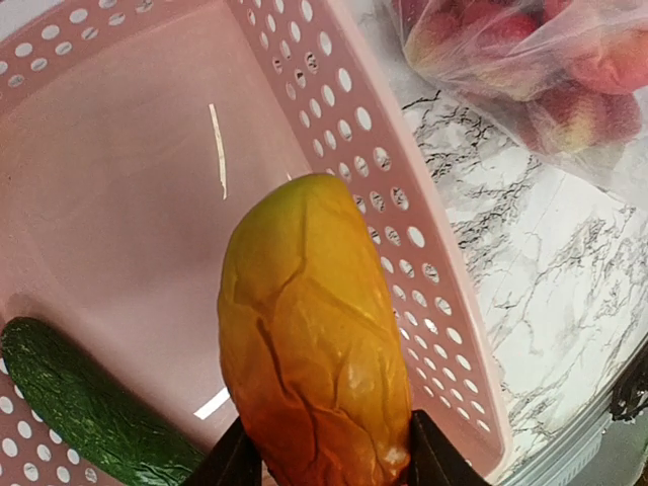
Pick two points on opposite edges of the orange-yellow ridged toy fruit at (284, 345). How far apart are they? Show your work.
Real size ≈ 4.1 cm
Edges: (220, 360), (394, 320)
Apparent size = √((394 − 220)² + (360 − 320)²) = 179 px
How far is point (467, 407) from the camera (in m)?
0.15
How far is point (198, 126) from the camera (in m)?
0.15
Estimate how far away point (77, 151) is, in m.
0.13
